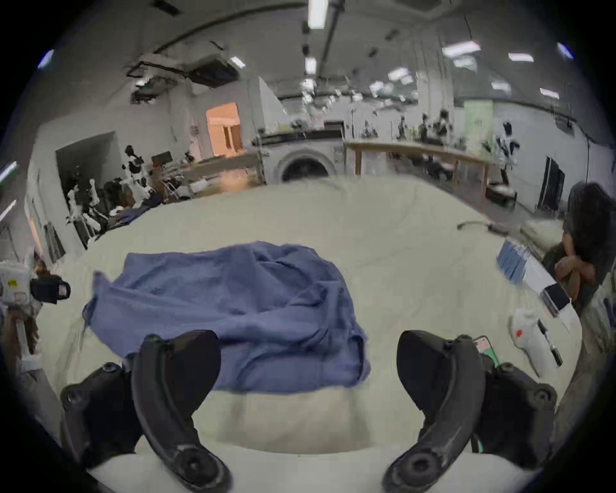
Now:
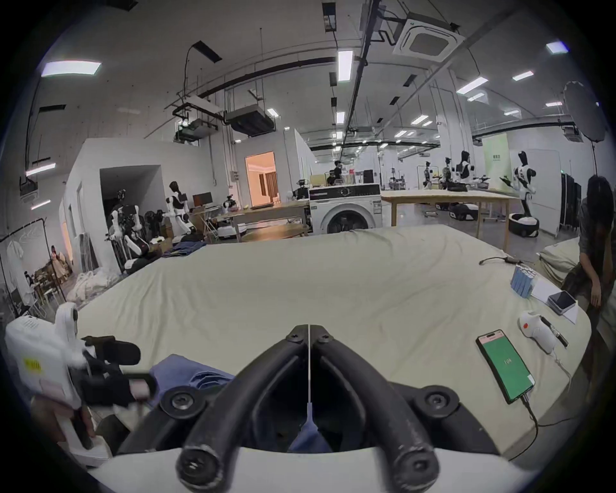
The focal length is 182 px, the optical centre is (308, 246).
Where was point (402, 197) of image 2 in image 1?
[367, 145]
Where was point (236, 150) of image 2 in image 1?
[196, 103]
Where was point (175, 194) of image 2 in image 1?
[131, 159]
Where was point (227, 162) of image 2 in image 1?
[187, 117]
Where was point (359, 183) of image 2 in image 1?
[319, 128]
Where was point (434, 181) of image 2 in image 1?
[408, 137]
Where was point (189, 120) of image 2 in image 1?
[146, 79]
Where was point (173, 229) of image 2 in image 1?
[133, 196]
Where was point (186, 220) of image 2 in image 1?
[144, 185]
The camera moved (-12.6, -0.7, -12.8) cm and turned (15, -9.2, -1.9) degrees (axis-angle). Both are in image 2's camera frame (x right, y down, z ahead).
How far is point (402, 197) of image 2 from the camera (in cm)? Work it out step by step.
Match in image 1: (367, 145)
Lens distortion: too large to triangulate
Estimated depth ≈ 130.4 cm
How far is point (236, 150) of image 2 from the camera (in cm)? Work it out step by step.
Match in image 1: (196, 103)
Lens distortion: too large to triangulate
Estimated depth ≈ 579.9 cm
